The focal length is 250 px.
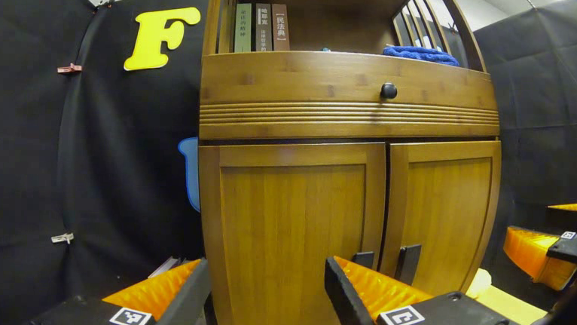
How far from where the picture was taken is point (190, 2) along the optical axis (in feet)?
2.430

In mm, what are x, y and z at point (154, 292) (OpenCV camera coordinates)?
(-66, 78, 92)

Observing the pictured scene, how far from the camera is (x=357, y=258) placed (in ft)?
1.081

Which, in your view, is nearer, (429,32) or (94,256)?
(429,32)

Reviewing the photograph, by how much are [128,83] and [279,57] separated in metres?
0.681

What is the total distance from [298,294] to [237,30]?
0.701 metres

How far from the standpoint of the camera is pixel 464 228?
0.375 metres

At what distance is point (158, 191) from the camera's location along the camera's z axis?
738 millimetres

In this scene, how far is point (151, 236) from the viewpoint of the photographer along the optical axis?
743mm

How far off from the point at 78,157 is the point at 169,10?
2.526 ft

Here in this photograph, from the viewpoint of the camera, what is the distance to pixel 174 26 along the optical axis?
0.721 meters

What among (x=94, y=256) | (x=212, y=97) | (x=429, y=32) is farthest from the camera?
(x=94, y=256)

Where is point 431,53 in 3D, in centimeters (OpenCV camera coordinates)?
(33.4, -27.2, 42.6)

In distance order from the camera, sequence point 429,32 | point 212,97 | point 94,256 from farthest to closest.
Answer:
1. point 94,256
2. point 429,32
3. point 212,97

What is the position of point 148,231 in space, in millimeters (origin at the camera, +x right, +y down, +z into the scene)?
(-504, 298, 739)

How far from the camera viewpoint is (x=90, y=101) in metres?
0.646

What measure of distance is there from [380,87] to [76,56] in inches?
42.15

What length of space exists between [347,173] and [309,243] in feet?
0.452

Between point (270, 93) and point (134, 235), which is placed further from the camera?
point (134, 235)

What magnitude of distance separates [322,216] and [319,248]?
6.2 cm

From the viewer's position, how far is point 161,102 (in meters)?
0.722

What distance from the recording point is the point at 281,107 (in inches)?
13.44

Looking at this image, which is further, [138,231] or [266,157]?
[138,231]
